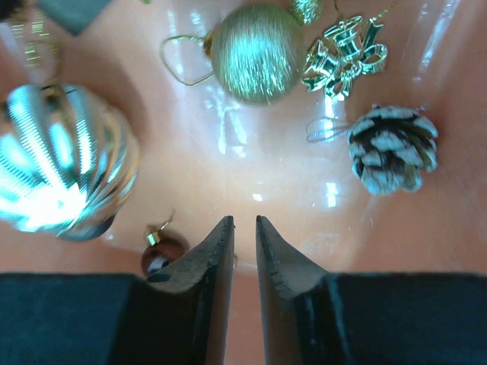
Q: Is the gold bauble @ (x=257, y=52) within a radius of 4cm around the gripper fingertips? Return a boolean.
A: false
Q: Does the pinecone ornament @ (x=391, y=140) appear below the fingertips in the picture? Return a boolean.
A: False.
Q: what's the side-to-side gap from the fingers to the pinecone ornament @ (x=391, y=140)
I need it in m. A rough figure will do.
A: Should be 0.06m to the right.
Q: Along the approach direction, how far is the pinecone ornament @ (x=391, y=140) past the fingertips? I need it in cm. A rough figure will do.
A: 1cm in the pointing direction.
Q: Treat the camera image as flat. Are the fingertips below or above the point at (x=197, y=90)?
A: In the camera image, the fingertips are below the point at (x=197, y=90).
